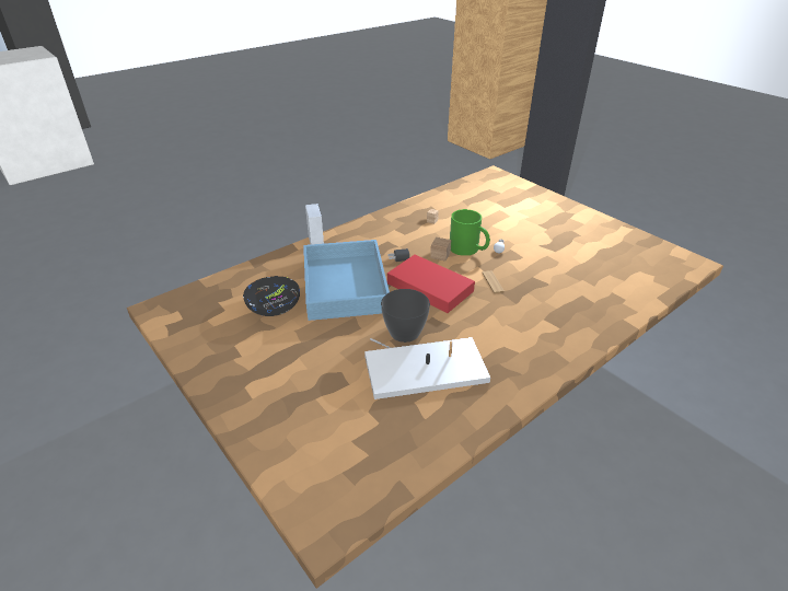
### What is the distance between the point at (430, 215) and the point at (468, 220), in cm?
12.9

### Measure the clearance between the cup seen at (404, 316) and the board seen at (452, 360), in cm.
1.8

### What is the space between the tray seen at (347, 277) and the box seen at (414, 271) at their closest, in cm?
0.7

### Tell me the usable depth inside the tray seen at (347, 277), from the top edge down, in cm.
3.9

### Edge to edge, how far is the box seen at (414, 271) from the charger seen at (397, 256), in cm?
1.4

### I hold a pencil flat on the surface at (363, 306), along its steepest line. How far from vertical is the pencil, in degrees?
0

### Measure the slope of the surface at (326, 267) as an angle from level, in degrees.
0

